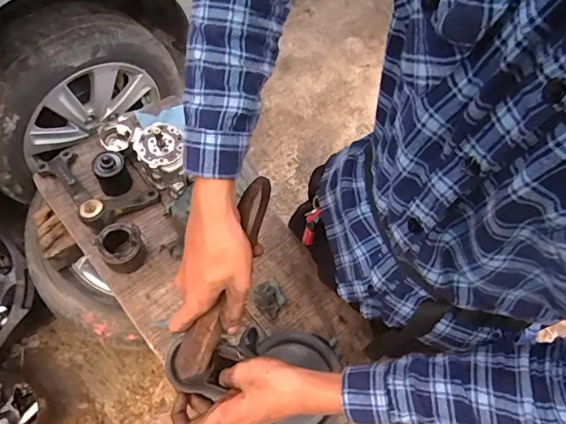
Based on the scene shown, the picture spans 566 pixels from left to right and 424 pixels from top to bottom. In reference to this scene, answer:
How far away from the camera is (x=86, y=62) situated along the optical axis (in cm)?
107.1

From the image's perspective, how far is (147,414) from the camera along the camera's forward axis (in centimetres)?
122.4

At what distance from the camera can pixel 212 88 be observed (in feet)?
1.278

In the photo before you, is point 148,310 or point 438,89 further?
point 148,310

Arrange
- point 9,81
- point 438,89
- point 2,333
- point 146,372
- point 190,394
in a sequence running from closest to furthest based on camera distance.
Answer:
point 438,89, point 190,394, point 9,81, point 2,333, point 146,372

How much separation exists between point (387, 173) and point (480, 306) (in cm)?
14.4

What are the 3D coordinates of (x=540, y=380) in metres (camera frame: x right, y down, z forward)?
(0.206, 0.135, 0.367)

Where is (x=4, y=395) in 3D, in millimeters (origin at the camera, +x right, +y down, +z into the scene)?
(-717, 472, 1181)

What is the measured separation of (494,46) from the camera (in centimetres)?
24.2

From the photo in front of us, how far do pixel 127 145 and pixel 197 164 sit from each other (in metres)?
0.627

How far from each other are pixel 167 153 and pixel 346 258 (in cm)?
48.0

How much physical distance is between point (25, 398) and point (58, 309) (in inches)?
13.62

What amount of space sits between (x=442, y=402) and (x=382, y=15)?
1.739 metres

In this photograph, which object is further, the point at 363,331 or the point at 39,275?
the point at 39,275

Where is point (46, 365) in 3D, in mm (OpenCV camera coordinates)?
(-636, 411, 1229)

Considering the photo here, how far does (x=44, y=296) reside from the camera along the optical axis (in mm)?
1010

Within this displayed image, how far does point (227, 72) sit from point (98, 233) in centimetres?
56.5

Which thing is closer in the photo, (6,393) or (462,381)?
(462,381)

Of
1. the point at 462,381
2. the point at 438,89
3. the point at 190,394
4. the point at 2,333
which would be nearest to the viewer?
the point at 438,89

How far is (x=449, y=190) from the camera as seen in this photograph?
31.7 centimetres

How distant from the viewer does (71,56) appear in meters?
1.038

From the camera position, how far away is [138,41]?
1.130 metres

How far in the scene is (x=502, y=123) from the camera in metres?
0.259
